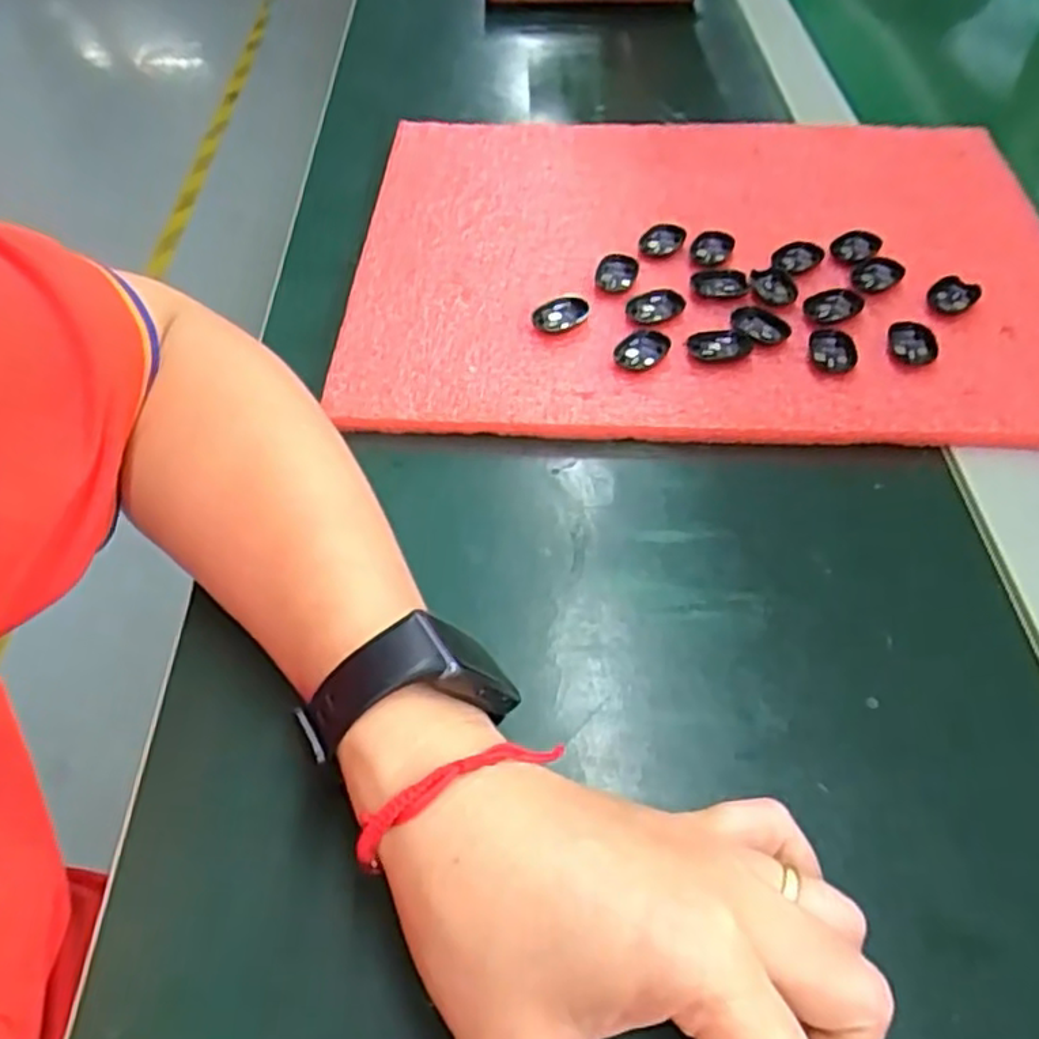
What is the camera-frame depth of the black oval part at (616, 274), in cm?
40.9
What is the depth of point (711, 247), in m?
0.420
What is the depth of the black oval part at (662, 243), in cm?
42.9
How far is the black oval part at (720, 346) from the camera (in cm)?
37.8
